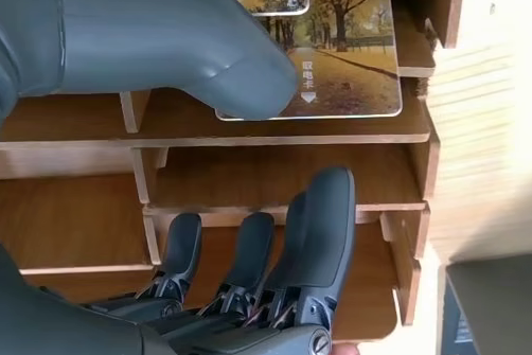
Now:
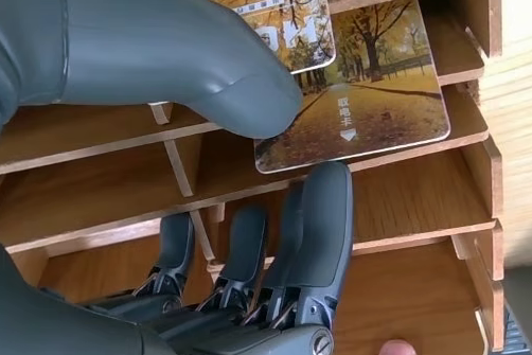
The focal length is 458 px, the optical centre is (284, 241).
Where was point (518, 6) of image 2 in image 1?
[468, 22]
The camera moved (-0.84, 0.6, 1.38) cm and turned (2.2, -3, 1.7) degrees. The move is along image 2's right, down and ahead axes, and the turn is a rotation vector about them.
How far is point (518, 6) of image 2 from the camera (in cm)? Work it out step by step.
Match in image 1: (468, 22)
Lens distortion: small
With the camera's turn undone = (468, 22) rotated by (-2.2, 3, -1.7) degrees = (486, 33)
Shift in x = 486 - 518 = -32 px
Pixels from centre = 486 - 284 = 202 px
Depth = (focal length · move right - pixels from centre · move ahead) / shift = (458 · (-0.84) - 202 · 1.38) / (-32) = (-384.72 - 278.76) / (-32) = -663.48 / (-32) = 20.7 cm
